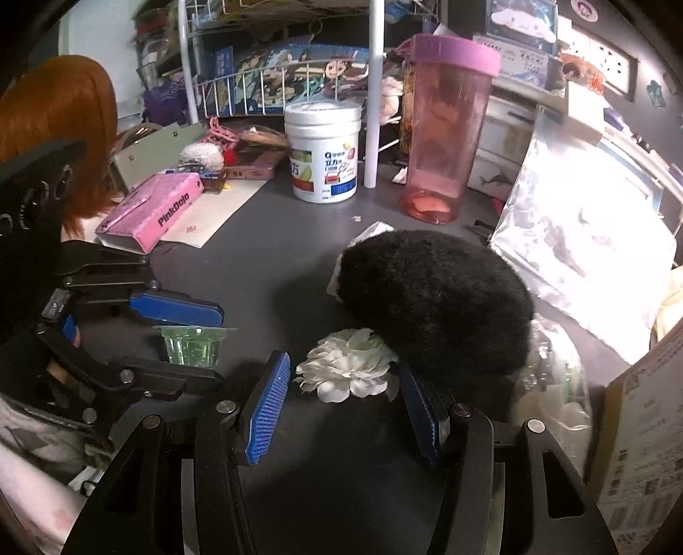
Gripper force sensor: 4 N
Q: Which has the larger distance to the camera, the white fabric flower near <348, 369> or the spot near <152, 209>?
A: The spot near <152, 209>
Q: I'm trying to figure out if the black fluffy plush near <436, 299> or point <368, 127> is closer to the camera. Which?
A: The black fluffy plush near <436, 299>
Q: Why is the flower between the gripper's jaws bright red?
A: It isn't red; it's white.
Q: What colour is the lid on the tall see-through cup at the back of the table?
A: The lid is pink.
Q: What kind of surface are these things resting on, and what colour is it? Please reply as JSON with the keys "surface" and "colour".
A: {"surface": "tabletop", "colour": "dark grey"}
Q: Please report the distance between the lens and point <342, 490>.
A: 4 in
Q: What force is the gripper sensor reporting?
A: The gripper force sensor reads 4 N.
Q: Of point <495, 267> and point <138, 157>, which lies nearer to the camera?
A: Point <495, 267>
